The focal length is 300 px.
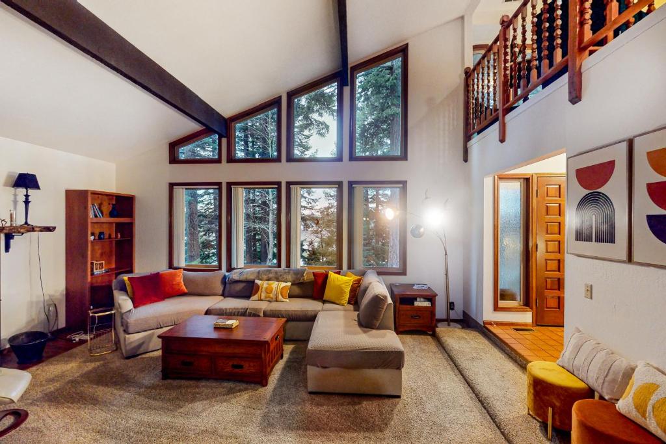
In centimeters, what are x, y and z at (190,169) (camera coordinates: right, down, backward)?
(-235, -86, -488)

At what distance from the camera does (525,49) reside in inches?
112

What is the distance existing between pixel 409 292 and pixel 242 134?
11.8 ft

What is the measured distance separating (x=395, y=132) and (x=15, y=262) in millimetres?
5210

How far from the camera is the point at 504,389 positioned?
2.55m

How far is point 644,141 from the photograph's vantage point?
1.68 metres

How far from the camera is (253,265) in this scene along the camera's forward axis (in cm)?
490

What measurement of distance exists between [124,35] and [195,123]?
1776 millimetres

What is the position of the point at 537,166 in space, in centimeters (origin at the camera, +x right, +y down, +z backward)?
(260, -71, -376)

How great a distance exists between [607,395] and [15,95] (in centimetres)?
515

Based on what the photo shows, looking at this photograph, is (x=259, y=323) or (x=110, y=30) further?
(x=259, y=323)

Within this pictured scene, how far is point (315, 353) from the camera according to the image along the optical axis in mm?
2602

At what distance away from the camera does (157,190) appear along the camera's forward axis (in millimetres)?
4898

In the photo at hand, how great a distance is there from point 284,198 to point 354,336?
2650mm

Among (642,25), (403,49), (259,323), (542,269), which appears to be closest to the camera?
(642,25)

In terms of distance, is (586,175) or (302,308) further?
(302,308)

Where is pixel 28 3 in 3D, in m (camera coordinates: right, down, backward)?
(-1.90, -1.36, -1.85)

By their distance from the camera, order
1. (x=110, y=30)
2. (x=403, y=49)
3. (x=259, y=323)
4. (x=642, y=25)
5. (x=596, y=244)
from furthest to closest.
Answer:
(x=403, y=49), (x=259, y=323), (x=110, y=30), (x=596, y=244), (x=642, y=25)

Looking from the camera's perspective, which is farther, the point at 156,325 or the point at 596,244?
the point at 156,325

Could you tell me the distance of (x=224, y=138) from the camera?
4848 millimetres

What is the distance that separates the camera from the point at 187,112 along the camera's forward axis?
3.60m

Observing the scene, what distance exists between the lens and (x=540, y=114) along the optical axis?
262 cm

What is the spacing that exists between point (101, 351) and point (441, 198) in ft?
15.9
